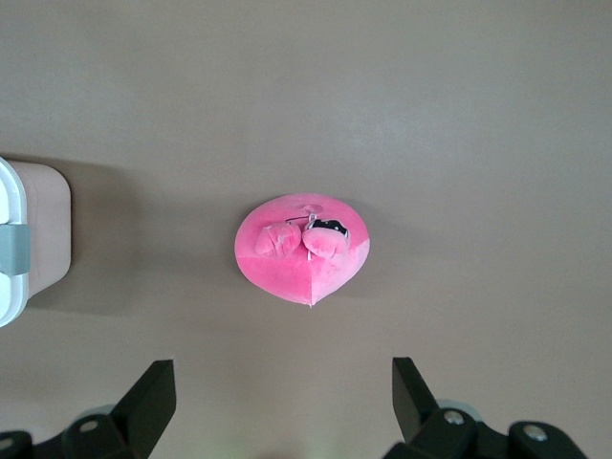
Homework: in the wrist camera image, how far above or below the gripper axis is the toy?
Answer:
Looks like 0.8 centimeters up.
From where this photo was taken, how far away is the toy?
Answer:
Estimated at 44.2 centimeters.
